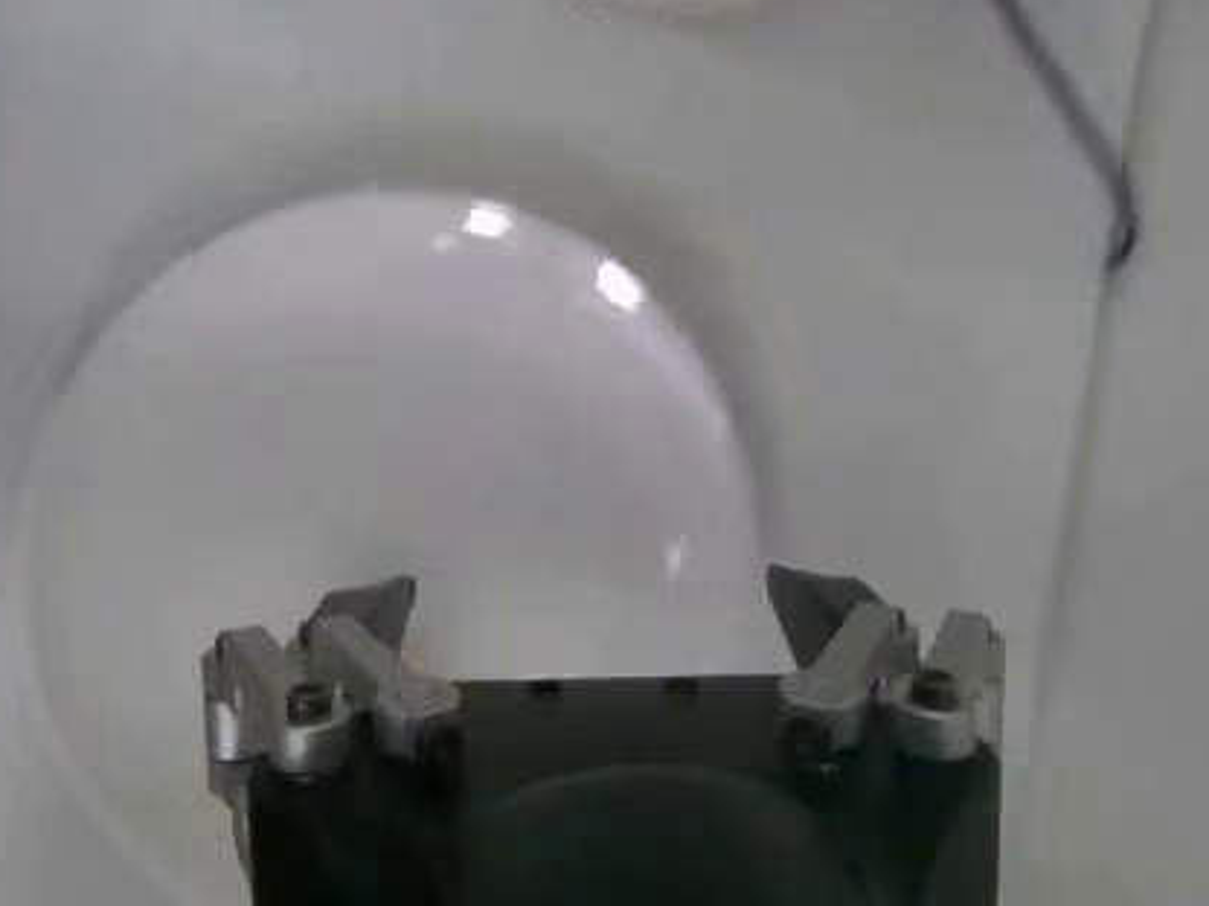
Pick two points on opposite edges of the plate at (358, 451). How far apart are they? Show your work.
True size ≈ 30.4 cm
Opposite edges: (41, 639), (703, 368)
Size in the image = √((703 − 41)² + (639 − 368)²) = 715 px
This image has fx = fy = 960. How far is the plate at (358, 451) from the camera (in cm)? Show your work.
Depth = focal length × true size ÷ size in the image = 960 × 30.4 ÷ 715 = 40.8 cm
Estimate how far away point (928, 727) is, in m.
0.15
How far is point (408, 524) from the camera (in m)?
0.43
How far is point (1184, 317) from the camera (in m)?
0.53
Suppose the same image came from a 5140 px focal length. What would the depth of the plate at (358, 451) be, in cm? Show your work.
Depth = focal length × true size ÷ size in the image = 5140 × 30.4 ÷ 715 = 218.5 cm
